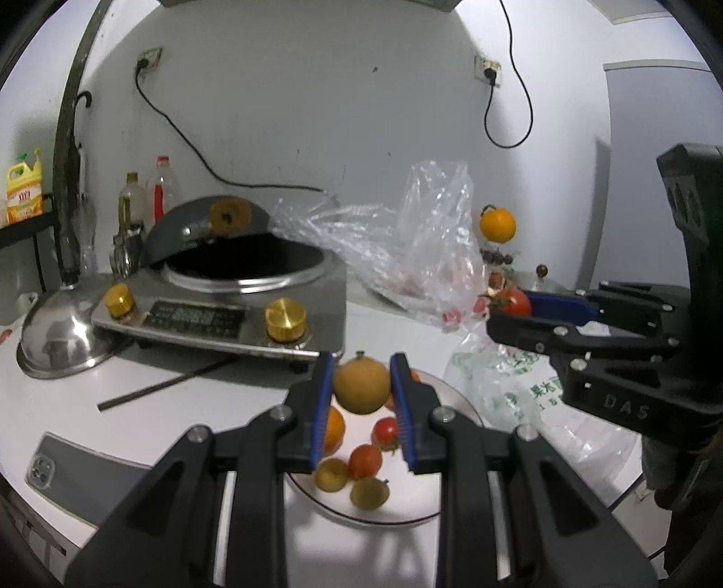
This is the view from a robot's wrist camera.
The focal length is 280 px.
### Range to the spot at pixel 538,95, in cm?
59.1 cm

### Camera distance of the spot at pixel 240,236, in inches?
15.6 in

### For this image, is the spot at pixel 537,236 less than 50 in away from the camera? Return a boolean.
True

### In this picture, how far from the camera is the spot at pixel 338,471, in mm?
165 mm

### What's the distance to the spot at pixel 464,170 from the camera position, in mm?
438 mm

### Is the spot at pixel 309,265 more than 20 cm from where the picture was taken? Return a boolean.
True

